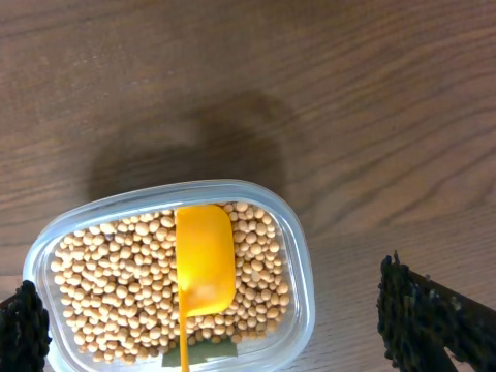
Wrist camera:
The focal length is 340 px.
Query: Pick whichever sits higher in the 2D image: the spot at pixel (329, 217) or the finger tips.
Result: the spot at pixel (329, 217)
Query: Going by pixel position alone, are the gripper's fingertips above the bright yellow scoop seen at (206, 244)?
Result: no
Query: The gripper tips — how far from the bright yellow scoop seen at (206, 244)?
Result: 4 in
